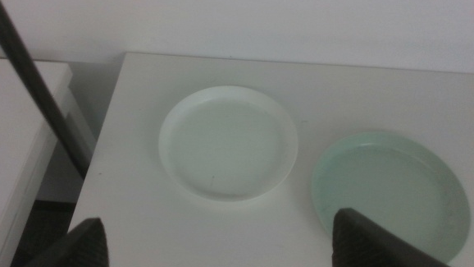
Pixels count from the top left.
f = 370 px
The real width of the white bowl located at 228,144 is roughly nineteen centimetres.
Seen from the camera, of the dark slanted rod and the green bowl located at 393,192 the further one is the green bowl.
